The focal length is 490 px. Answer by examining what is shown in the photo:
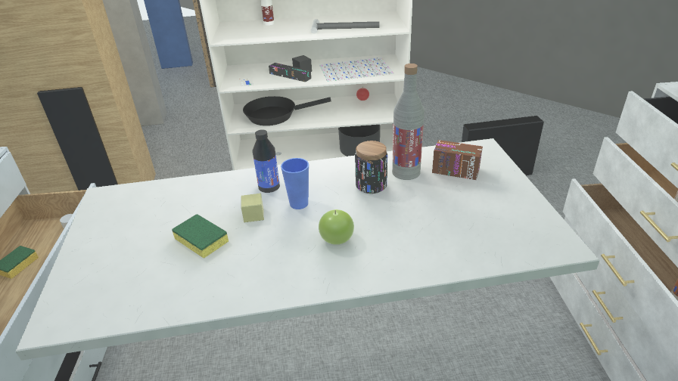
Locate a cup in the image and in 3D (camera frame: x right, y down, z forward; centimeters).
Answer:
(297, 181), at (-9.9, -2.1, 116.4)

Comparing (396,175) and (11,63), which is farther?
(11,63)

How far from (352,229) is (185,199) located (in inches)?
18.58

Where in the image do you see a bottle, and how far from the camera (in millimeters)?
[408,128], 1218 millimeters

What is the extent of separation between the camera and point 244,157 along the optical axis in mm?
2378

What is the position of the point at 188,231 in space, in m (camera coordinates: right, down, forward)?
(-0.342, 0.094, 1.121)

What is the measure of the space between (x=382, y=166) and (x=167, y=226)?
0.542 meters

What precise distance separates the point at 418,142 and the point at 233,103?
4.517 ft

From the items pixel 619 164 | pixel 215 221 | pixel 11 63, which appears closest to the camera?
pixel 215 221

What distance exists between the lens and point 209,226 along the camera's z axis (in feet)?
3.718

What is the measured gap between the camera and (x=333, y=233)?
1.065 m

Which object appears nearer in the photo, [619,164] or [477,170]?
[477,170]

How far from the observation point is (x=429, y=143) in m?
2.821

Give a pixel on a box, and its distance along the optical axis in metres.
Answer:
[457, 159], 1.278 metres

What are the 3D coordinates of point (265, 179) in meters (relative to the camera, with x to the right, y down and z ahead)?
(-0.187, -0.028, 1.261)

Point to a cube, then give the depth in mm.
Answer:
(252,208), 1166 mm

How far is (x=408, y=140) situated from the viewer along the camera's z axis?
1.237 meters

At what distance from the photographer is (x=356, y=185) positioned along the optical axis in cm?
127.3

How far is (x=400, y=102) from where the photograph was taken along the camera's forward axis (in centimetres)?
120.4

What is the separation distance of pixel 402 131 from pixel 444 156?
0.144 meters

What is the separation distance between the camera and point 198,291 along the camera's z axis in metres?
1.009
